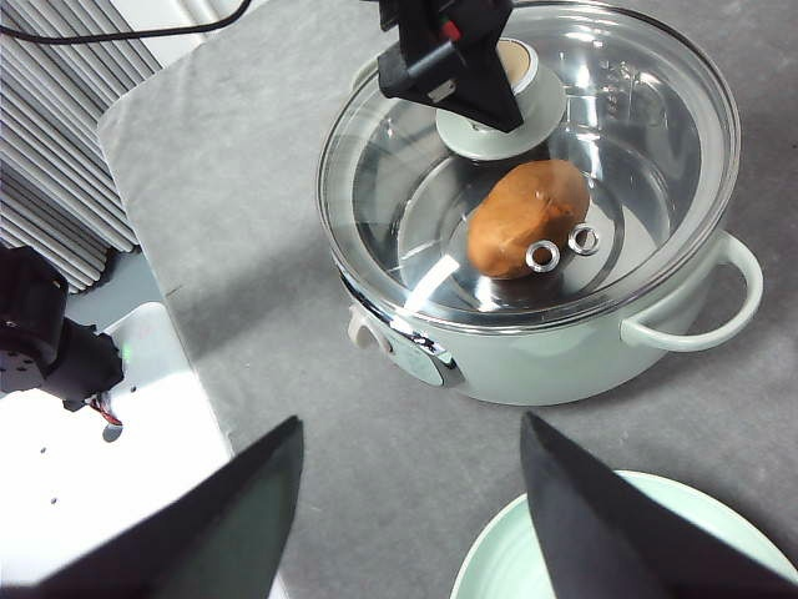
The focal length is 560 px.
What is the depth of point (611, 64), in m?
0.36
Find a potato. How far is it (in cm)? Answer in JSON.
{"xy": [539, 200], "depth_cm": 35.0}
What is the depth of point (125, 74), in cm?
135.9
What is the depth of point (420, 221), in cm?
44.3
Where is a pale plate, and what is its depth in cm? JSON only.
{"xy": [503, 567], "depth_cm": 34.9}
